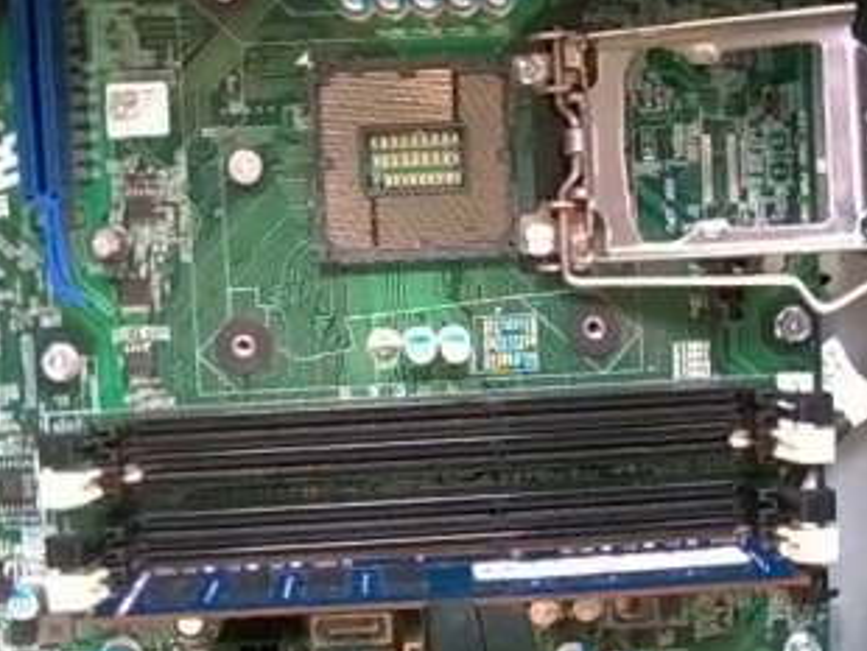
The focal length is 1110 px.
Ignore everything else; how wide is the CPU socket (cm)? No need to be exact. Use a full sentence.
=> A gripper closing on the CPU socket needs an opening of about 4cm.
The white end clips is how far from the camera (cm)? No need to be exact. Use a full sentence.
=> The white end clips lies at roughly 22cm from the camera.
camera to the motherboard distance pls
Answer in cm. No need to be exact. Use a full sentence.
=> In this image, the depth of the motherboard is roughly 24cm.
